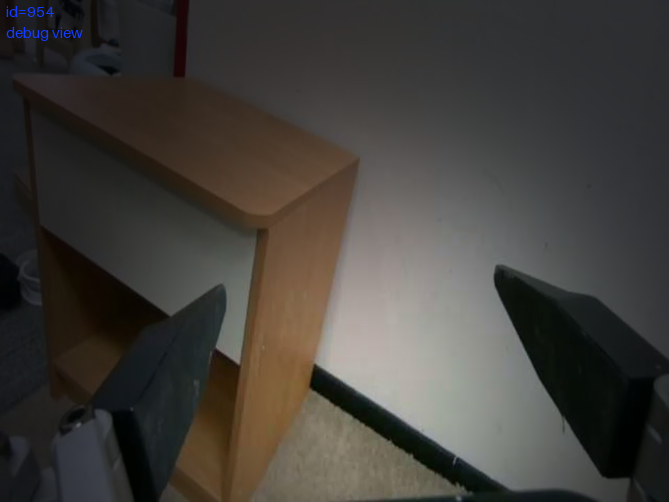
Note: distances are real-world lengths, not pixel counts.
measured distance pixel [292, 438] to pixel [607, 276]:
64 centimetres
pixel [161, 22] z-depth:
105 centimetres
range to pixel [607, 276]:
57 centimetres
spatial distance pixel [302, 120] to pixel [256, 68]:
13 centimetres
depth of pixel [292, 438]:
73 centimetres
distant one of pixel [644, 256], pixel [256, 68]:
Pixel [256, 68]
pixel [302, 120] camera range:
69 centimetres
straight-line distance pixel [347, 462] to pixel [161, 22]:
110 centimetres
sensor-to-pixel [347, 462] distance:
73 centimetres
